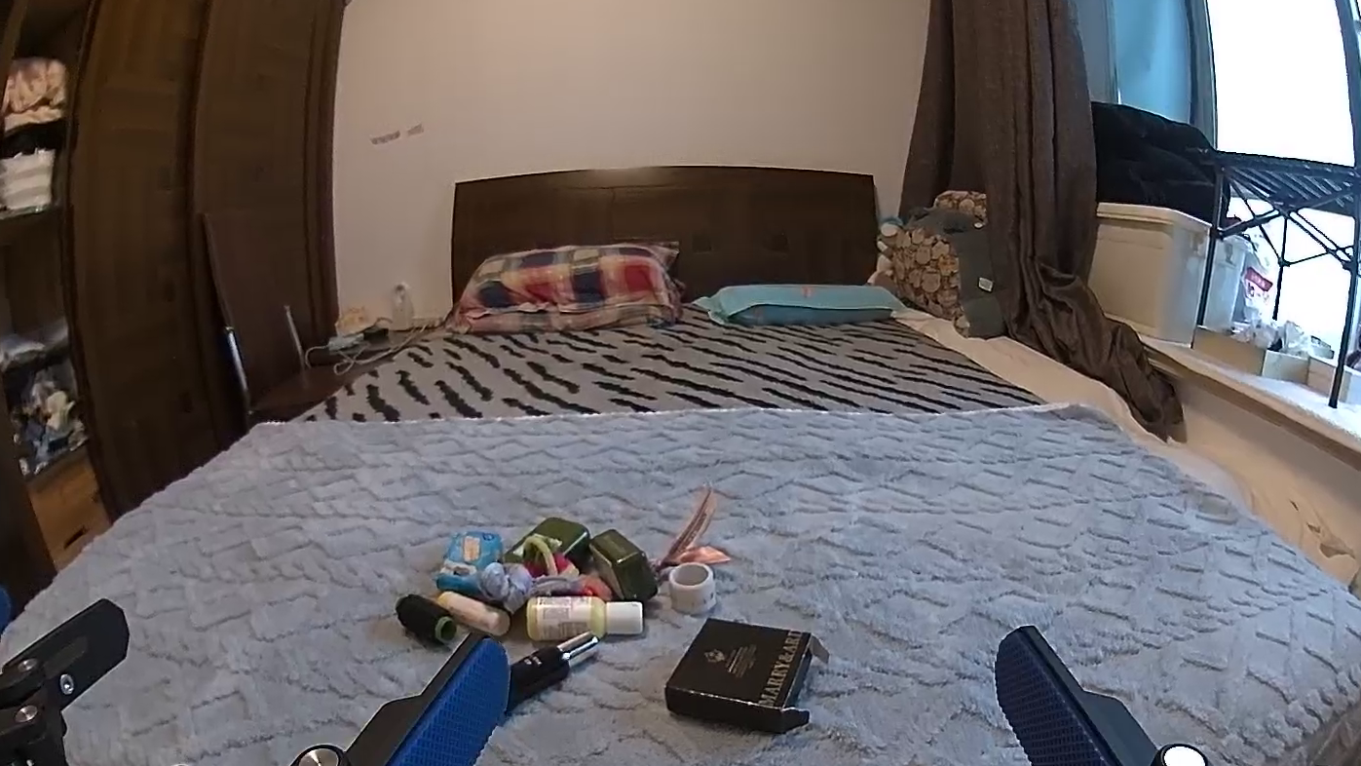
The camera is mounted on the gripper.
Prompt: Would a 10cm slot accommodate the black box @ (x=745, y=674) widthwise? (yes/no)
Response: Yes

